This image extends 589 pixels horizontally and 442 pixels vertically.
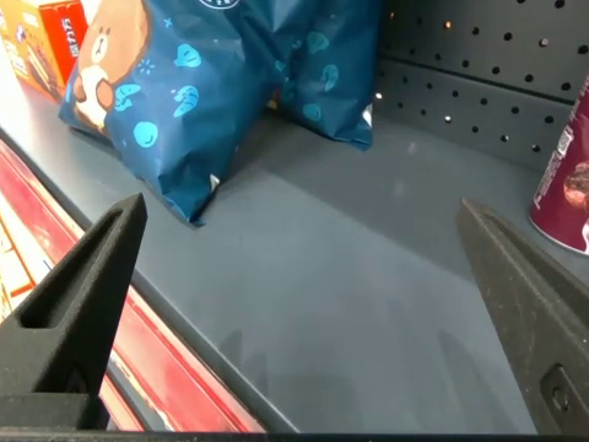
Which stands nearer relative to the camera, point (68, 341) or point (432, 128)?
point (68, 341)

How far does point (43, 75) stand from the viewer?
0.417m

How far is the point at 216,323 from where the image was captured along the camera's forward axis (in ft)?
0.710

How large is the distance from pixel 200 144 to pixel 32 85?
30.7 cm

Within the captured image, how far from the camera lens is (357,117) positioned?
38.5 cm

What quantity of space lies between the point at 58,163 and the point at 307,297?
9.27 inches

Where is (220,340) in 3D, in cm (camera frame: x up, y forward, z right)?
(-6.2, 20.8, -3.9)

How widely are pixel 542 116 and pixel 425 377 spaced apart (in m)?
0.255

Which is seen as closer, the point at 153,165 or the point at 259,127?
the point at 153,165

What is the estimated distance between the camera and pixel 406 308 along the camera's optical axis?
0.756 ft

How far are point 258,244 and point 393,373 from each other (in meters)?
0.113

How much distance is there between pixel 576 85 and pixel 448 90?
0.093m

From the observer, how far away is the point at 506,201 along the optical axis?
310 millimetres

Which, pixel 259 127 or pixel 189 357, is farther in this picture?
pixel 259 127

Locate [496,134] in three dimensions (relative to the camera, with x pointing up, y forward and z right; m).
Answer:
(0.076, 0.363, 0.177)

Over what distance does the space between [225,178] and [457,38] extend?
0.747 ft

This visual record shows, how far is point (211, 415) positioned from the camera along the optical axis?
0.203m

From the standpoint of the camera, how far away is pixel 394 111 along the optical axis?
0.404 m

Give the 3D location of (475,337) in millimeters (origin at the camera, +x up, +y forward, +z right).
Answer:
(-62, 219, 96)

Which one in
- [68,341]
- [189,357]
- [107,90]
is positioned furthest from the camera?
[107,90]

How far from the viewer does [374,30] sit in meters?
0.367

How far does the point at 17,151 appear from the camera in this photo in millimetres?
344

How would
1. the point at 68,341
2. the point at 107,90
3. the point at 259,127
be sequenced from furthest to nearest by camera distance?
the point at 259,127
the point at 107,90
the point at 68,341
